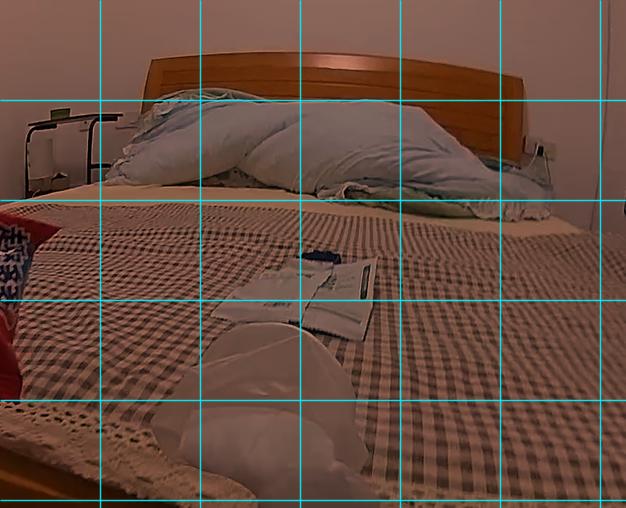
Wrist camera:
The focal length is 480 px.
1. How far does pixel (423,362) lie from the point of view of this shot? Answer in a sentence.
The camera is 0.33 m from pixel (423,362).
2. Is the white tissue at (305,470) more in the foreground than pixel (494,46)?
yes
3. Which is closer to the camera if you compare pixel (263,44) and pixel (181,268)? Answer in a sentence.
Pixel (181,268) is in front.
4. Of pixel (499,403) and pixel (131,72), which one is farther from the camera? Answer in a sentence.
It would be pixel (131,72).
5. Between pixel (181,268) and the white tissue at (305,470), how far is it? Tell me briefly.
Approximately 0.48 m.
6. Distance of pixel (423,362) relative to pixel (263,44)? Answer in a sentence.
They're about 2.16 m apart.
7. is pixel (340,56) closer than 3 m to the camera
yes
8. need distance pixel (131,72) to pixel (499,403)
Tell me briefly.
About 2.47 m, straight-line.
